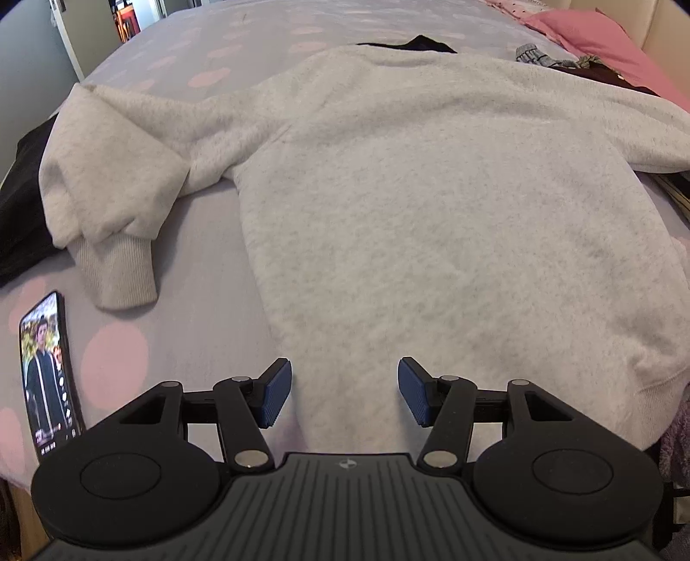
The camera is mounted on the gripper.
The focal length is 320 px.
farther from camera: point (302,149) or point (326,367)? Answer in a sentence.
Point (302,149) is more distant.
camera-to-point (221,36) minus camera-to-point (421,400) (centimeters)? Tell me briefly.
42.4 centimetres behind.
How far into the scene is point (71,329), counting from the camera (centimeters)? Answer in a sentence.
Its depth is about 20.2 centimetres.
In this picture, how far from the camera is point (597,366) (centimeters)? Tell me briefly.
Approximately 17.7 centimetres.
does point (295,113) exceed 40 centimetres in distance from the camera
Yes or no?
No.
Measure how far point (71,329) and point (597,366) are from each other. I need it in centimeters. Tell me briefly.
42.3 centimetres or so.
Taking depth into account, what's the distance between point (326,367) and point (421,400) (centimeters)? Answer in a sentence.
I'd say 8.3 centimetres.
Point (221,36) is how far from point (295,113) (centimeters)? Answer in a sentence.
That's roughly 53.4 centimetres.
